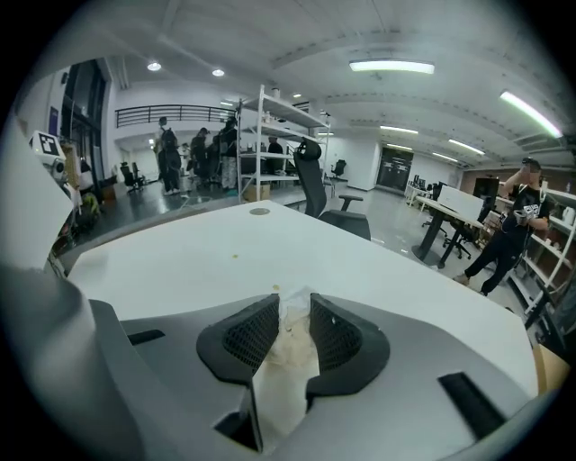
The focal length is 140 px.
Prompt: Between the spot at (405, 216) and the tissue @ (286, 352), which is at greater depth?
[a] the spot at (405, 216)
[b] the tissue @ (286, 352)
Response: a

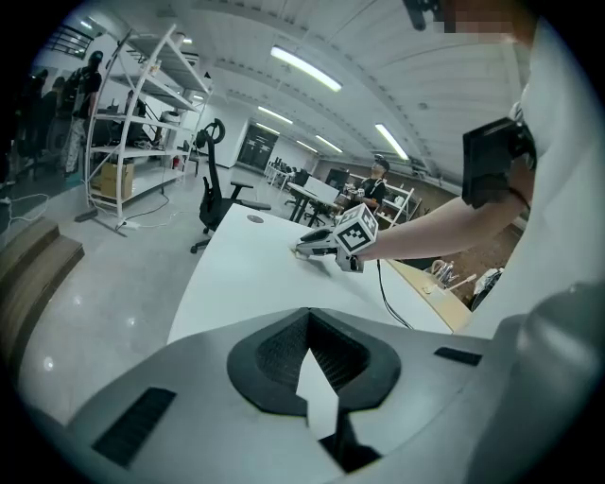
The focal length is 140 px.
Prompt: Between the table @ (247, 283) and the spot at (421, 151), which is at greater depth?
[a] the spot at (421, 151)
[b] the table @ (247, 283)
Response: a

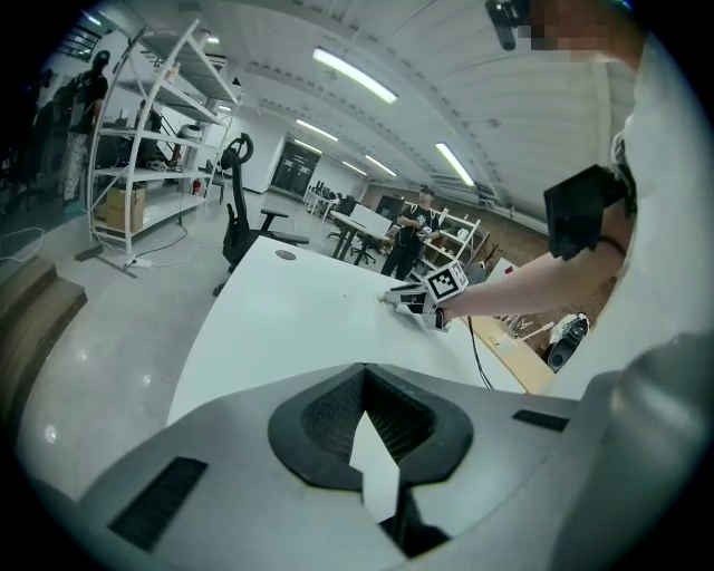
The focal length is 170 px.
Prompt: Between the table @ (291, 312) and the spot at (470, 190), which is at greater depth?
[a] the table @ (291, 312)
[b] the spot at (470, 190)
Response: b

